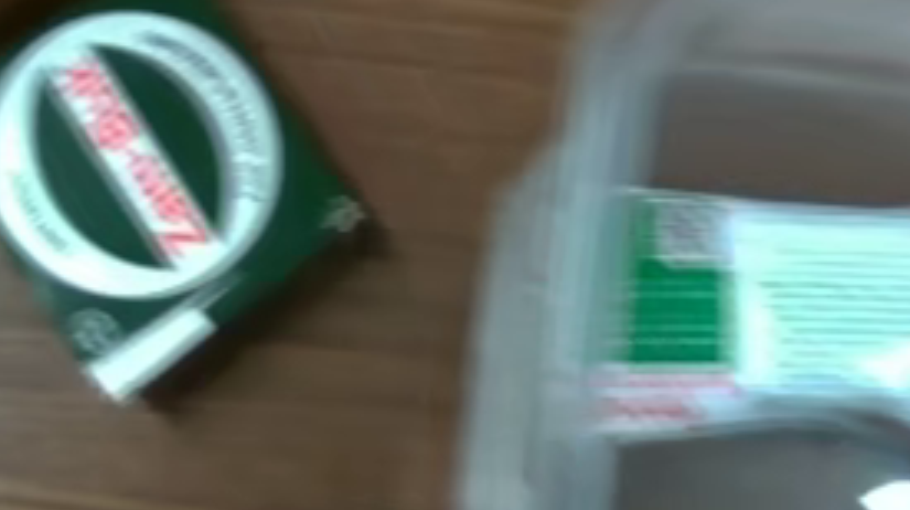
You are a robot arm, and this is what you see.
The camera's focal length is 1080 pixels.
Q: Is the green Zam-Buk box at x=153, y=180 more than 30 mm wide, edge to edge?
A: yes
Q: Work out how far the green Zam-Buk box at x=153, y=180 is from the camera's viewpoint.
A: ~220 mm
